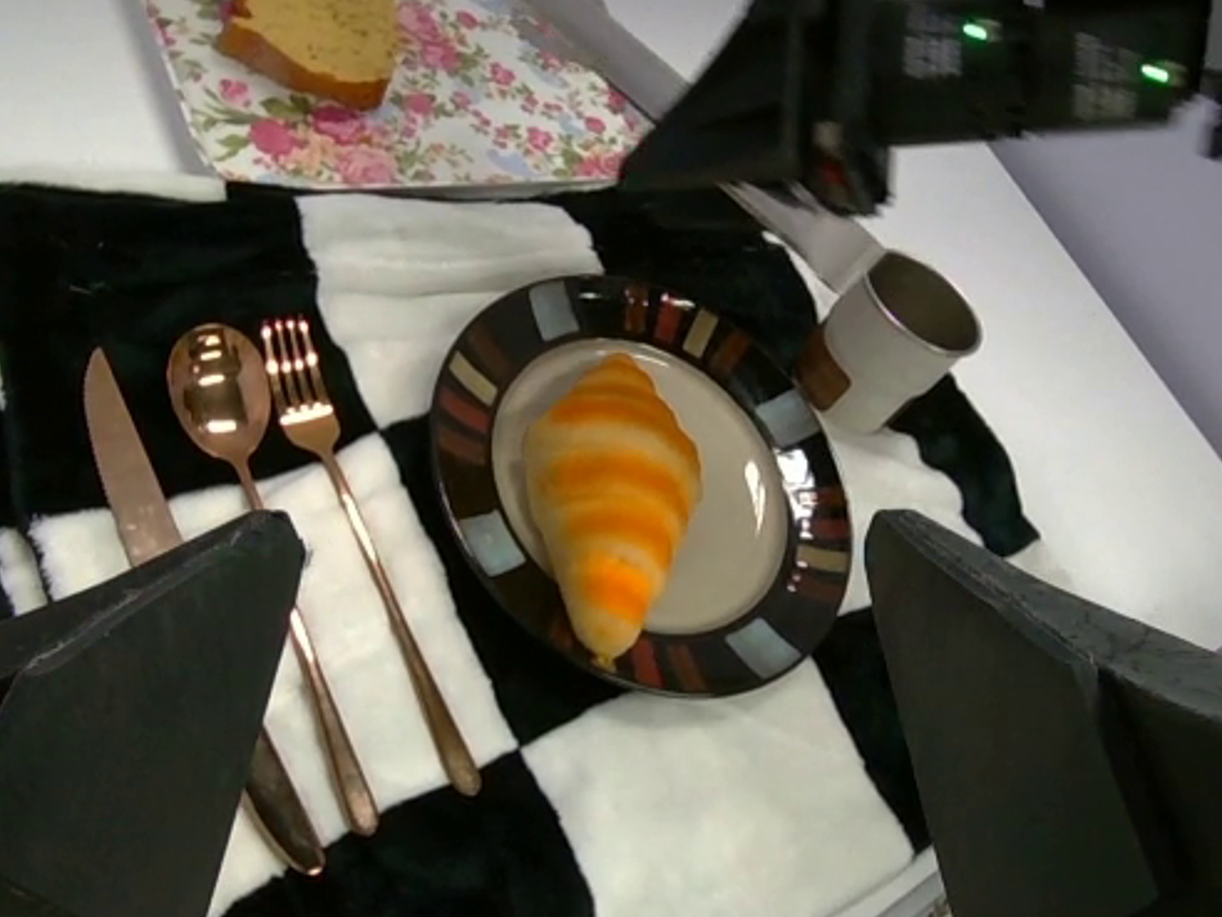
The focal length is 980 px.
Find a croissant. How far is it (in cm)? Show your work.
Location: (612, 458)
Edge pixels: (579, 383), (654, 596)
Size in the image = sqrt((654 - 579)^2 + (596 - 383)^2) = 226 px
Actual size ≈ 10.1 cm
Depth = focal length * actual size / size in the image = 980 * 10.1 / 226 = 43.8 cm
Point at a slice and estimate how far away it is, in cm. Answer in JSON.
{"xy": [314, 23], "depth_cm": 52.1}
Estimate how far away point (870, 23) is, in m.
0.350
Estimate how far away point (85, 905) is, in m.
0.089
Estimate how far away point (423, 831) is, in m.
0.347
